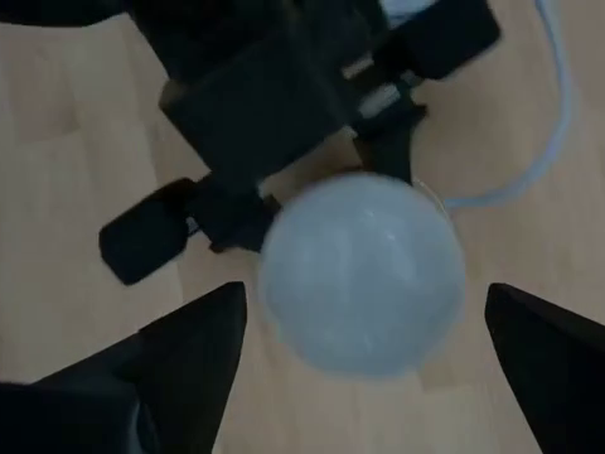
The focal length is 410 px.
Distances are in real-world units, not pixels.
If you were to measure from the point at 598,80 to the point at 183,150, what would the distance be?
10.00 inches

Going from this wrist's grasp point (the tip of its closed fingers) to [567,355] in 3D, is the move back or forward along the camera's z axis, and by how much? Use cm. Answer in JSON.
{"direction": "back", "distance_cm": 3.8}

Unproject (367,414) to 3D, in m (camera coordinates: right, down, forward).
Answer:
(0.039, 0.112, 0.241)

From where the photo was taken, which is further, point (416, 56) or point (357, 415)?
point (357, 415)

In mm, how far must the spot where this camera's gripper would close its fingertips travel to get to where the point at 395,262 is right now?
12

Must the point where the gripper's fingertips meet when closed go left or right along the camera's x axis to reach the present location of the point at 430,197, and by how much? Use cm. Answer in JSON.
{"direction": "right", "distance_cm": 5.9}

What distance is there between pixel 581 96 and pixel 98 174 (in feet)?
0.993

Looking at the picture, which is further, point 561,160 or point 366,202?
point 561,160

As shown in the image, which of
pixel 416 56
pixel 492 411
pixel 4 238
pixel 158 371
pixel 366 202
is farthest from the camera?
pixel 4 238

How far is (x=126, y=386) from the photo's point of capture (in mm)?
59

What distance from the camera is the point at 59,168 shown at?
27.8 centimetres

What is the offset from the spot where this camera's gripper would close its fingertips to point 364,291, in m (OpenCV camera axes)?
(0.000, -0.001, 0.002)

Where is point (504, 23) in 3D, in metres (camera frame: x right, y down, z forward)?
(0.122, -0.123, 0.238)

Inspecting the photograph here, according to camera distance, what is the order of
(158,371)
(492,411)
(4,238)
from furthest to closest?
(4,238), (492,411), (158,371)

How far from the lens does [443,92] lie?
0.798 ft

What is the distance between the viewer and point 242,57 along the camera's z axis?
10.1cm

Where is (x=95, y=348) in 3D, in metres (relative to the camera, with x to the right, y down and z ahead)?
(-0.133, 0.078, 0.270)

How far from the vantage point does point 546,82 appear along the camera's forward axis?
0.763 feet

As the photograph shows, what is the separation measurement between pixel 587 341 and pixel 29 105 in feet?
1.075

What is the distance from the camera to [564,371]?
0.235ft

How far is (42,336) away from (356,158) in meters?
0.234

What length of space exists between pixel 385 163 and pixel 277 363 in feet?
0.475

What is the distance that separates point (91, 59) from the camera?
0.899ft

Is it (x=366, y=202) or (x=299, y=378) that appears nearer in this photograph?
(x=366, y=202)

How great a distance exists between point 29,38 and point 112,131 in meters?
0.082

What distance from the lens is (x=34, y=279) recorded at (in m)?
0.279

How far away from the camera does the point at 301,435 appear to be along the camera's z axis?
0.806ft
